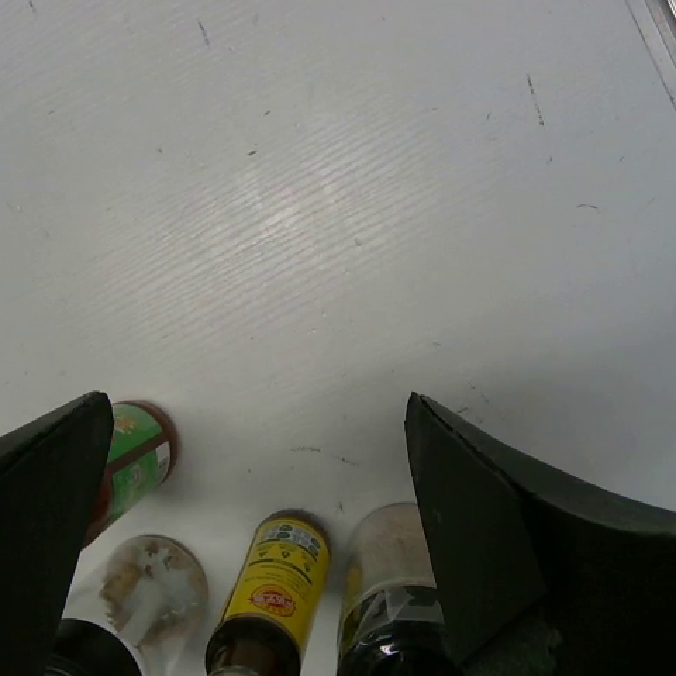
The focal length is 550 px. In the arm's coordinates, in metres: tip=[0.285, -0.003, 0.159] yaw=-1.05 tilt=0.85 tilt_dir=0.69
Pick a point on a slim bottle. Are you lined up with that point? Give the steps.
Slim bottle: pixel (259, 640)
Spot straight below the gripper: (320, 364)
Offset right in the image ≈ -0.009 m
Offset up in the image ≈ -0.093 m
Image right, in the arm's axes = (cos(yaw), sin(yaw)) = (cos(-1.05), sin(-1.05)) = (0.498, -0.867)
Image up, in the arm's axes = (-sin(yaw), cos(yaw)) = (0.867, 0.498)
Move = offset right · image right + offset up · image up = -0.009 · (0.498, -0.867) + (-0.093) · (0.867, 0.498) = (-0.085, -0.039) m
New position = tip + move = (0.285, -0.003) + (-0.085, -0.039) = (0.200, -0.042) m
Length of the move = √((-0.085)² + (-0.039)²) = 0.094 m
Lined up (within 0.02 m)? 0.094 ≥ 0.02, so no
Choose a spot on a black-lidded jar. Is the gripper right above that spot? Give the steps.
Black-lidded jar: pixel (390, 634)
Spot straight below the gripper: (320, 364)
Offset right in the image ≈ 0.037 m
Offset up in the image ≈ -0.084 m
Image right, in the arm's axes = (cos(yaw), sin(yaw)) = (cos(-1.05), sin(-1.05)) = (0.498, -0.867)
Image up, in the arm's axes = (-sin(yaw), cos(yaw)) = (0.867, 0.498)
Move = offset right · image right + offset up · image up = 0.037 · (0.498, -0.867) + (-0.084) · (0.867, 0.498) = (-0.054, -0.074) m
New position = tip + move = (0.285, -0.003) + (-0.054, -0.074) = (0.231, -0.077) m
Length of the move = √((-0.054)² + (-0.074)²) = 0.092 m
Lined up (within 0.02 m)? 0.092 ≥ 0.02, so no
